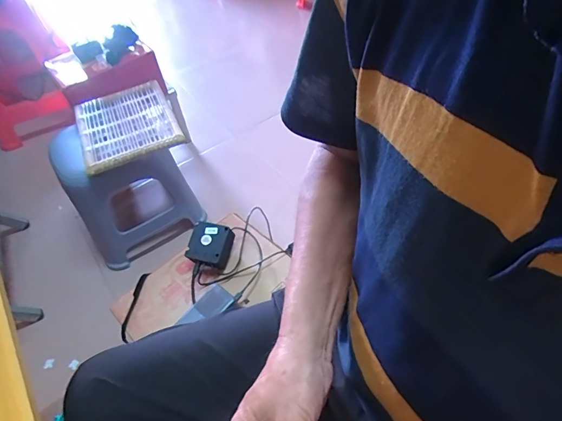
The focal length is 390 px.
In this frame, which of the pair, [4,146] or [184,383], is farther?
[4,146]

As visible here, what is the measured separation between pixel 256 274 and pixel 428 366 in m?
0.494

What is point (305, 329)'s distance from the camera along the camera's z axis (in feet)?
1.066

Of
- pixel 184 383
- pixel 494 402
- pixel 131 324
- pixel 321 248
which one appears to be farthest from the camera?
pixel 131 324

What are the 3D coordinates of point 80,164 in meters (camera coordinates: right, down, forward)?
(-0.551, -0.128, 1.070)

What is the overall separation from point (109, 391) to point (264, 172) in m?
1.071

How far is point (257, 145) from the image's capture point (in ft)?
4.647

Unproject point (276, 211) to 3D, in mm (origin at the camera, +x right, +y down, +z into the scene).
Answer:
(-15, 3, 1417)

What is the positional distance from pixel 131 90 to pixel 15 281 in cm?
59.4

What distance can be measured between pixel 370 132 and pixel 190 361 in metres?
0.319

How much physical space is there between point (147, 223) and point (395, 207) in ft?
2.923

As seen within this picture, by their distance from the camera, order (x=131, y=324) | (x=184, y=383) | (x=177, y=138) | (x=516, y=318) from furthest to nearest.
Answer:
(x=177, y=138)
(x=131, y=324)
(x=184, y=383)
(x=516, y=318)

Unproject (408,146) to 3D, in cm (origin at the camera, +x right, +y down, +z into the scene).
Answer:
(7.6, -3.8, 23.2)

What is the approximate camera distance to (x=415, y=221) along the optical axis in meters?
0.241

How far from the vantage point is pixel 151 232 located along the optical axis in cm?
106.5

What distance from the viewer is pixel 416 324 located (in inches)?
10.31

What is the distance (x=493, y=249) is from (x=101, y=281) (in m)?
1.124

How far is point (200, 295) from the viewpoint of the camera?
0.744m

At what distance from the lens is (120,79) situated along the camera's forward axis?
1.180m

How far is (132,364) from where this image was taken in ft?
1.420

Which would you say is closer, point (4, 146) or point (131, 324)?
point (131, 324)

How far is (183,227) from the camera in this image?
1.129m

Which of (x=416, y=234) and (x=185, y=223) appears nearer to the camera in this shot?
(x=416, y=234)
